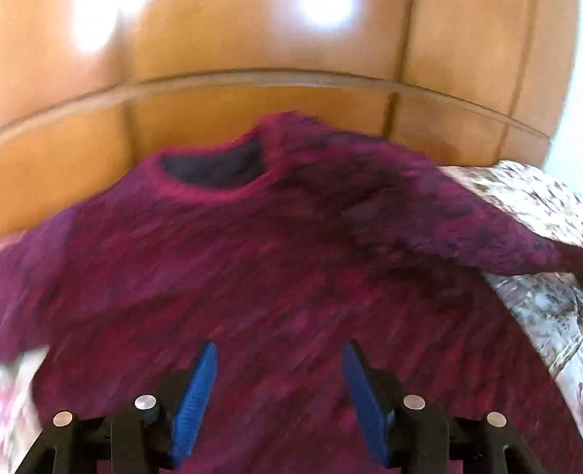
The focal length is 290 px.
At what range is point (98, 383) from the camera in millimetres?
136

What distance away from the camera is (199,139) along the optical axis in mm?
358

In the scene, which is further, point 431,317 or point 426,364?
point 431,317

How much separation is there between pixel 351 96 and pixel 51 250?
1.380 ft

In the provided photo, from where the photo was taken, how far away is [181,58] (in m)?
0.282

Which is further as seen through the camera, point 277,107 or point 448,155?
point 448,155

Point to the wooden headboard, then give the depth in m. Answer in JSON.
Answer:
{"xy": [233, 52], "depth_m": 0.299}

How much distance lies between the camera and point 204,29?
267 mm

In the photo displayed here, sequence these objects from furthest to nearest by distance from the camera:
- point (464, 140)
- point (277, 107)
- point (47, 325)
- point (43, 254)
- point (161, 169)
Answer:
point (464, 140) > point (277, 107) > point (161, 169) > point (43, 254) > point (47, 325)

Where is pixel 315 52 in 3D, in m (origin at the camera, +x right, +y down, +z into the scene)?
(0.033, -0.243, 0.327)

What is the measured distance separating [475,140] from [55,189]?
752 millimetres

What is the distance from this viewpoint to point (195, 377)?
0.084 meters

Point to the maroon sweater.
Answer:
(262, 289)

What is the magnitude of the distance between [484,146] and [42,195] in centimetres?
82.1

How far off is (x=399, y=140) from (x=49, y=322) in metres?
0.526

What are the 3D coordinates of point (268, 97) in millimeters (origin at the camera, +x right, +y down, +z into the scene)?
(-28, -184, 352)

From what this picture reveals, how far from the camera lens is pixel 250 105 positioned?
0.352 metres

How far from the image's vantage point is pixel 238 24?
0.906 feet

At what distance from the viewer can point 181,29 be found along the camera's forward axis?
25.8 centimetres
